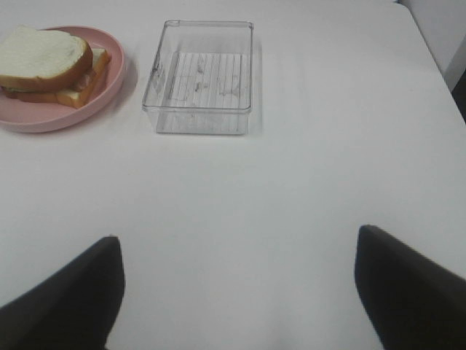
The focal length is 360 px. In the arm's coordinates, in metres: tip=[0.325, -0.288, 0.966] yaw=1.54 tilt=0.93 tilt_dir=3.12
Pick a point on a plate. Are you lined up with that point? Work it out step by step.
Plate: pixel (69, 109)
Where the gripper would land if it went straight down: (230, 344)
Gap right in the image ≈ -0.216 m
Gap up in the image ≈ 0.288 m
Image right, in the arm's axes = (cos(yaw), sin(yaw)) = (cos(1.54), sin(1.54)) = (0.031, 1.000)
Image up, in the arm's axes = (-sin(yaw), cos(yaw)) = (-1.000, 0.031)
Move = gap right × image right + gap up × image up = -0.216 × (0.031, 1.000) + 0.288 × (-1.000, 0.031) = (-0.295, -0.207) m
Goal = tip + move = (0.325, -0.288) + (-0.295, -0.207) = (0.030, -0.495) m
Length of the move = √((-0.295)² + (-0.207)²) = 0.360 m
Lined up (within 0.02 m)? 0.360 ≥ 0.02, so no
